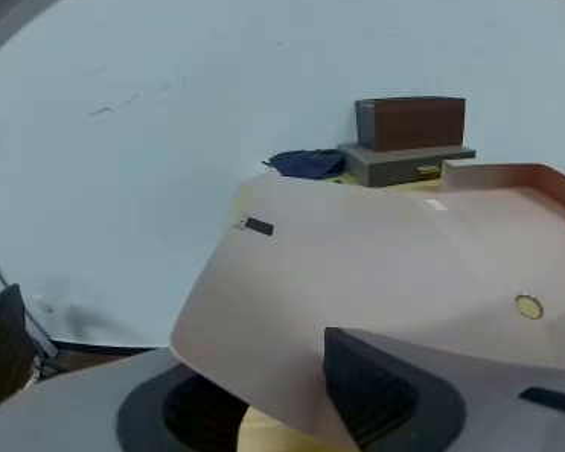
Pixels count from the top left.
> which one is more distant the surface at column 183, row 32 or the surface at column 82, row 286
the surface at column 82, row 286
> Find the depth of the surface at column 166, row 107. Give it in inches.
17.9 in
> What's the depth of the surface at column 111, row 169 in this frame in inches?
20.4 in
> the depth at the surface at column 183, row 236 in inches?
24.4 in
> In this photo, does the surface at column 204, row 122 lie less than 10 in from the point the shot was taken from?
no
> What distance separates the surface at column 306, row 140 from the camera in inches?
19.9 in
